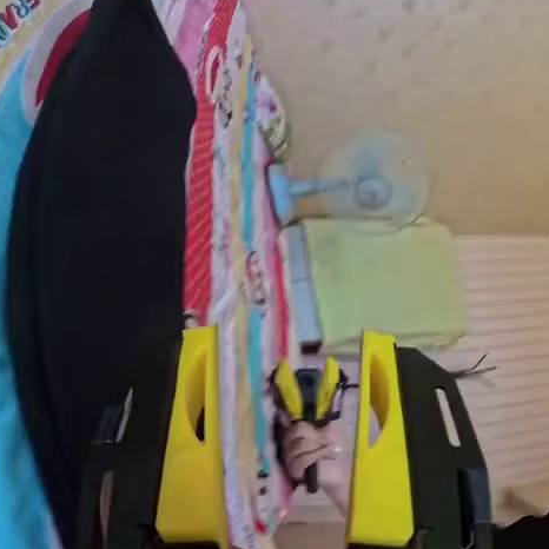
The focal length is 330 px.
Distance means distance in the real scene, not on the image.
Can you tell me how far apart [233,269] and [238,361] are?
204 mm

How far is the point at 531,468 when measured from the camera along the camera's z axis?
2.062 meters

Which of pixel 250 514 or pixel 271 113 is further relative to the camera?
pixel 271 113

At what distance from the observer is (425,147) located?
5.660 ft

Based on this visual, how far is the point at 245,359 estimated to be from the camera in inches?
29.40

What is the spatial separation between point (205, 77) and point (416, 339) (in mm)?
2109

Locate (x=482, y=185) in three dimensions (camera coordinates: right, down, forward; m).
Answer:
(1.409, -0.669, 2.016)

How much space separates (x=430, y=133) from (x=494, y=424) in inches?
90.71

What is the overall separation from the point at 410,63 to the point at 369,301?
153.6 cm

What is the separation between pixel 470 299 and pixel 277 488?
2.443 metres

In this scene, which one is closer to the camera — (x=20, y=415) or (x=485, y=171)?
(x=20, y=415)

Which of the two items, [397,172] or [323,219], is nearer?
[397,172]

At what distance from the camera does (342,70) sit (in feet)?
4.237

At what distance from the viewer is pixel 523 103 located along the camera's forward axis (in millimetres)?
1307

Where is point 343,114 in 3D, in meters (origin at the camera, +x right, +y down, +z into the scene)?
(0.322, -0.787, 1.531)

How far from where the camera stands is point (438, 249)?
2.397 m

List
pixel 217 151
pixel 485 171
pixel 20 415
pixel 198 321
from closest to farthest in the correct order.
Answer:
pixel 20 415, pixel 198 321, pixel 217 151, pixel 485 171

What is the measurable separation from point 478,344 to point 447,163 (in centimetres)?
152.2

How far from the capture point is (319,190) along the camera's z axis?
146.9 cm

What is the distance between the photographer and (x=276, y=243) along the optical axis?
4.228 ft

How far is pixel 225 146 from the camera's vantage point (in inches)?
31.83

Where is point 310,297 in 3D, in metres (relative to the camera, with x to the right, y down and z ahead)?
(0.254, 0.158, 2.339)

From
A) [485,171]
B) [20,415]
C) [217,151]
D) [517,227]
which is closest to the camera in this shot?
[20,415]
